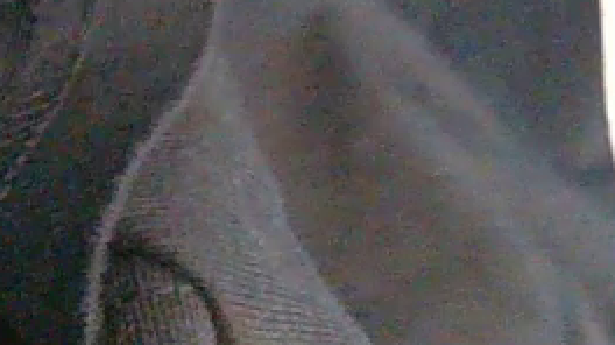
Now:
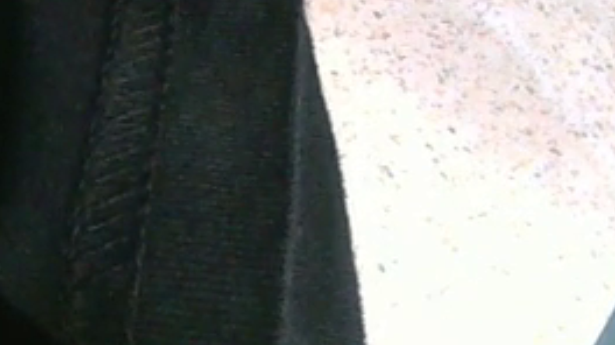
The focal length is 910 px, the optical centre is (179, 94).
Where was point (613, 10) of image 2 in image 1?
out of view
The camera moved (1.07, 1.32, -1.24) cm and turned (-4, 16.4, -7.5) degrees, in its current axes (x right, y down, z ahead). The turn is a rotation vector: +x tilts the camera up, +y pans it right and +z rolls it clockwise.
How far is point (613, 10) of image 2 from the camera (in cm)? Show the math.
Match in image 1: out of view, so can't triangulate
Depth ~ 48.5 cm
